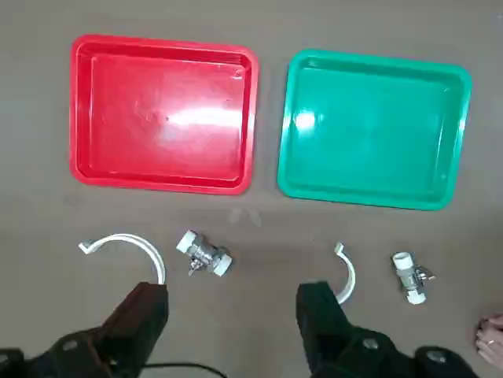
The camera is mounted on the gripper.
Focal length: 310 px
Measure the width of the red tray near (163,109) from the image.
=> 12.9 in
How wide is the green tray near (374,124) from the gripper's point of view?
=> roughly 13.0 in
If I'm looking through this camera, how far away is the red tray near (163,109)?
=> The red tray near (163,109) sits about 22.3 in away.
